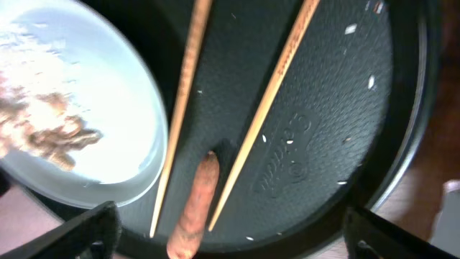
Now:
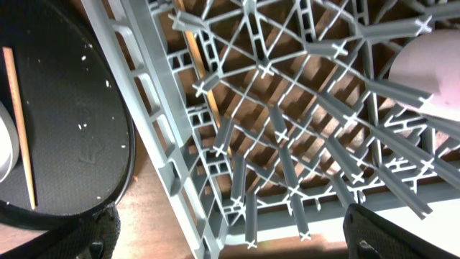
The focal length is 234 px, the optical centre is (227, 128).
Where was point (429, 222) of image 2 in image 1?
out of view
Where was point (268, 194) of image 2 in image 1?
out of view
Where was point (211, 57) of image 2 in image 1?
out of view
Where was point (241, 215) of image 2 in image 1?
out of view
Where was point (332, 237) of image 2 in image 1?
out of view
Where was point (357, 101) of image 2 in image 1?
out of view
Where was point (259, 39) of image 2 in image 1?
out of view
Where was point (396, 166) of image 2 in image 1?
out of view
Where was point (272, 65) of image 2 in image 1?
out of view
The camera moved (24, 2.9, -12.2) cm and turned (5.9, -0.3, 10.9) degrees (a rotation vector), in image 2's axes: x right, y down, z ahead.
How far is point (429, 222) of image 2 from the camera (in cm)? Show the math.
Match in image 1: out of view, so can't triangulate
Depth ≈ 30.9 cm
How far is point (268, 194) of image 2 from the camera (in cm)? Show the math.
Match in image 1: out of view, so can't triangulate
Depth ≈ 31.7 cm
